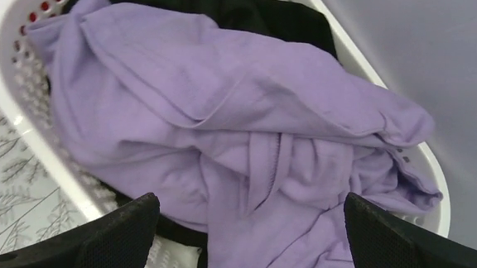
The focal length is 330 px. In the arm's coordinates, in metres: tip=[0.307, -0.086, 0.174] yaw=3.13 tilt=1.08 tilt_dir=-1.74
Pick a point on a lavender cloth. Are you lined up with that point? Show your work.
Lavender cloth: pixel (251, 135)
Going straight down, the gripper lands at: (216, 207)
Error right in the image ≈ 0.014 m
Error up in the image ≈ 0.045 m
Image right, in the arm's axes = (cos(yaw), sin(yaw)) = (cos(3.13), sin(3.13)) = (-1.000, 0.012)
Image up, in the arm's axes = (-sin(yaw), cos(yaw)) = (-0.012, -1.000)
Move = error right × image right + error up × image up = 0.014 × (-1.000, 0.012) + 0.045 × (-0.012, -1.000) = (-0.015, -0.045) m
Goal = tip + move = (0.307, -0.086) + (-0.015, -0.045) = (0.292, -0.131) m
Distance to move = √((-0.015)² + (-0.045)²) = 0.047 m
Lined up (within 0.02 m)? 0.047 ≥ 0.02, so no
